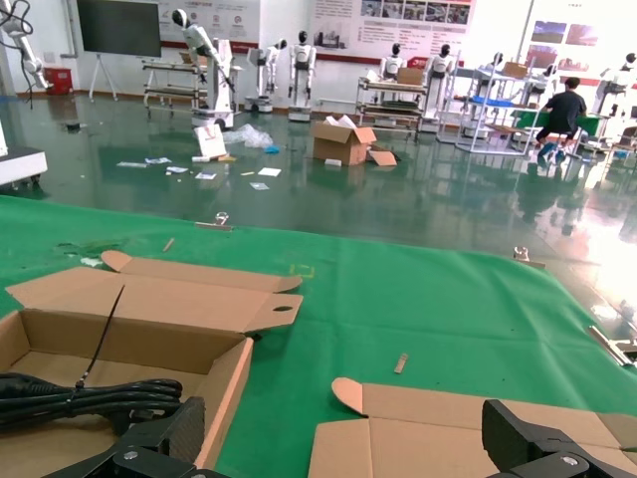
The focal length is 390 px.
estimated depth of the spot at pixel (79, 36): 5.32 meters
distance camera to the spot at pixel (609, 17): 4.63 meters
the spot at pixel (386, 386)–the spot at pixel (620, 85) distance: 5.72 meters
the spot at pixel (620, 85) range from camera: 4.52 meters
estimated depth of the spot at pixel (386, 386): 0.41 meters
